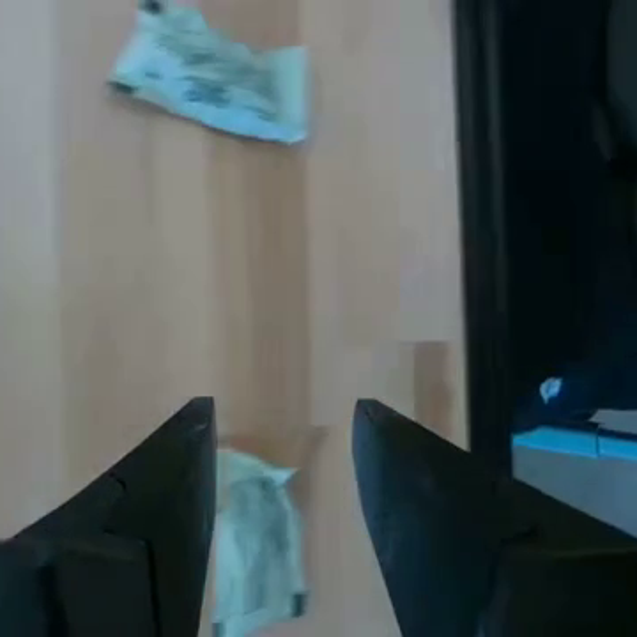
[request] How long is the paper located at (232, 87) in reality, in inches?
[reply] around 2.3 inches
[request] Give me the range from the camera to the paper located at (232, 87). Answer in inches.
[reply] around 6.8 inches
